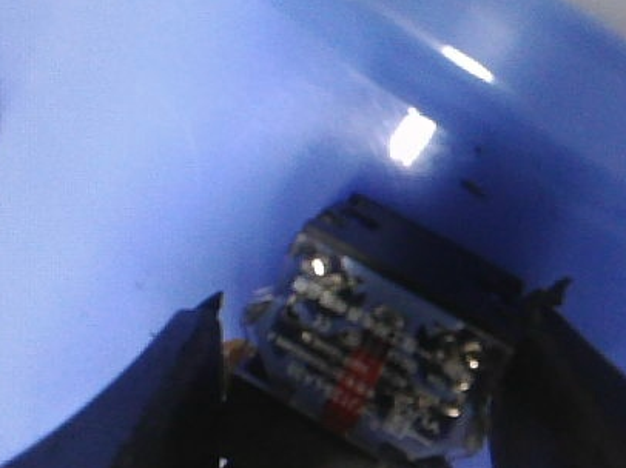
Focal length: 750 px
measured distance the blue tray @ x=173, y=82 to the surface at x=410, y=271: 0.059 metres
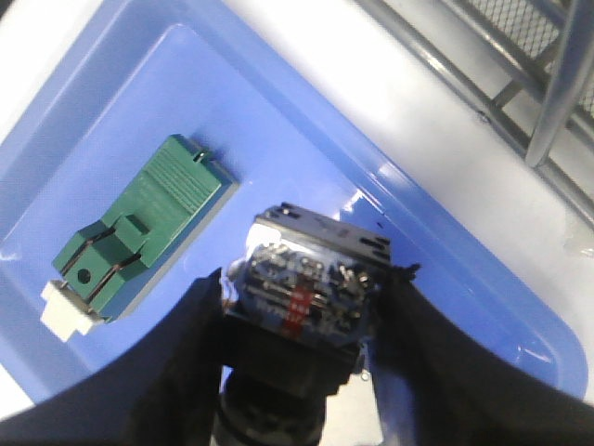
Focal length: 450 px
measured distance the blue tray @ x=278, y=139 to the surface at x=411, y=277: 0.171 metres
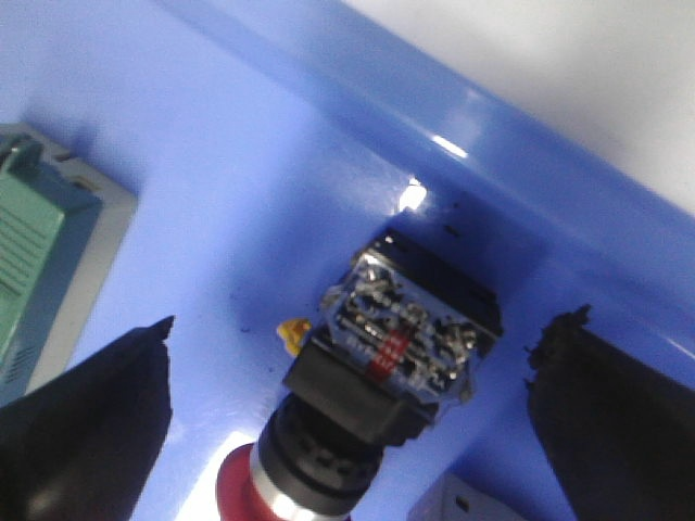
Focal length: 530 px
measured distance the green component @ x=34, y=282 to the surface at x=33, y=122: 0.055 metres
